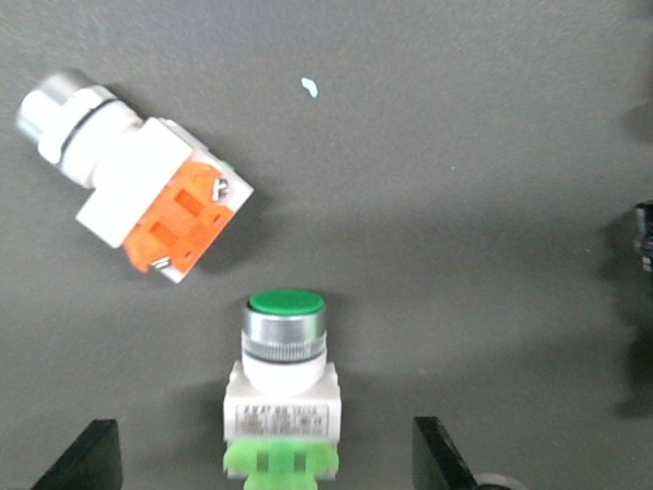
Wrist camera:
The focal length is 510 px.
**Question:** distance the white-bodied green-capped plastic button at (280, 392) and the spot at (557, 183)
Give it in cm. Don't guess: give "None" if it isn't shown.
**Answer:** 11.6 cm

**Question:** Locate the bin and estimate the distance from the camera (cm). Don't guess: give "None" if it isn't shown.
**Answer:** None

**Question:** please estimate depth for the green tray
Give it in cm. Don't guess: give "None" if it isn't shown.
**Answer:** None

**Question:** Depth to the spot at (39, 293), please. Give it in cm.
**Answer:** 17.0 cm

